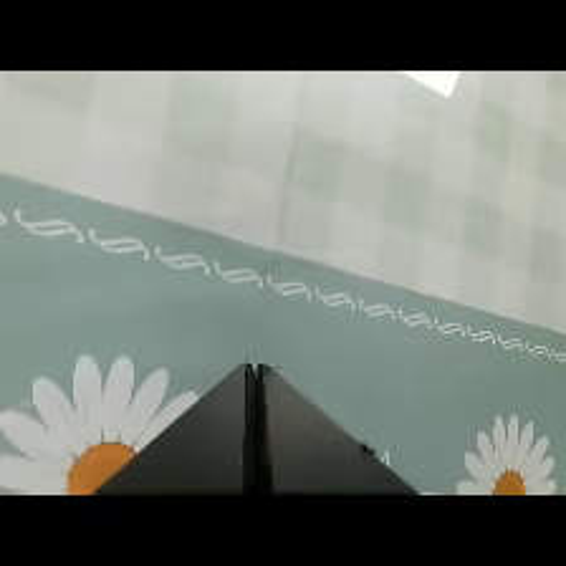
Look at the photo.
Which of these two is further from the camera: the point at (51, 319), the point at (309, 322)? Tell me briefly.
Farther: the point at (309, 322)
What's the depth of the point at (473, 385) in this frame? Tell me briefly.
Roughly 0.435 metres.
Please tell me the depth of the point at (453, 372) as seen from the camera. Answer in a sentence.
The point at (453, 372) sits about 0.424 metres away.
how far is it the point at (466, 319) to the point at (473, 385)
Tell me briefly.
About 0.048 metres.
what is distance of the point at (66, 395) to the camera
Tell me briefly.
Looks like 0.282 metres.
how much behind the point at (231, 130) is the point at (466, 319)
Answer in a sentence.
That's about 0.100 metres.
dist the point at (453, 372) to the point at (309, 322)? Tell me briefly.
0.130 metres
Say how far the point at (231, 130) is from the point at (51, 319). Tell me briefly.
About 0.140 metres.
